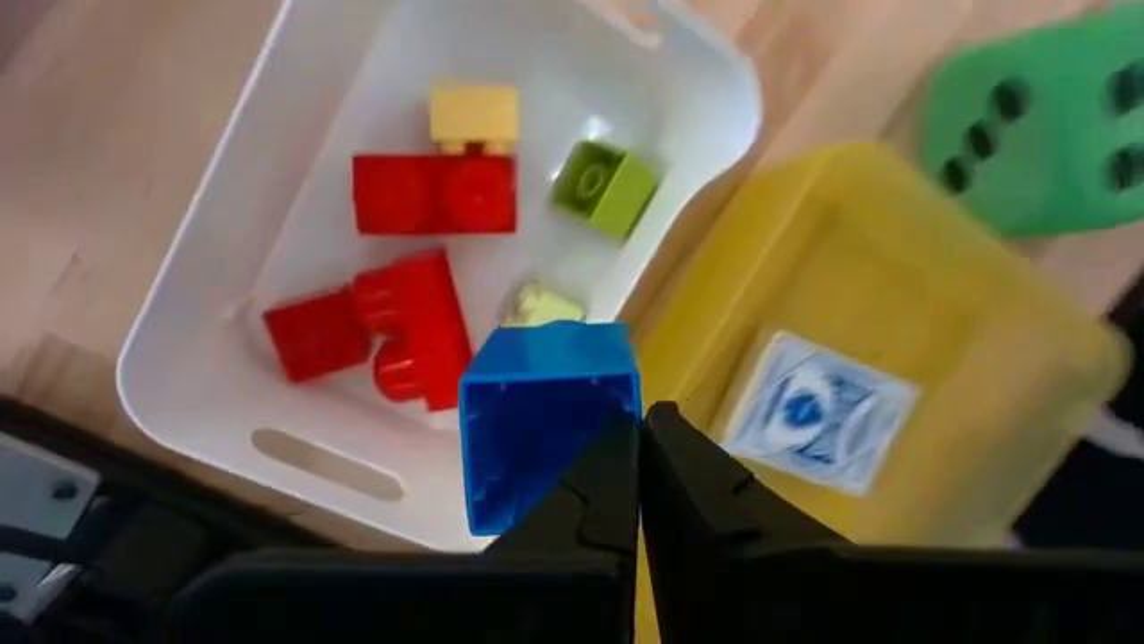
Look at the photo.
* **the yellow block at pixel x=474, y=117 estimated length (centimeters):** 3.2
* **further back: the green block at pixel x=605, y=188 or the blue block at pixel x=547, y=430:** green block
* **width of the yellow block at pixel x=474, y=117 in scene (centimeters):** 2.1
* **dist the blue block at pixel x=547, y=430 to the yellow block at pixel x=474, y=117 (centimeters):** 14.4
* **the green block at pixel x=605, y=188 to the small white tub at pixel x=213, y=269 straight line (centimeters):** 14.8
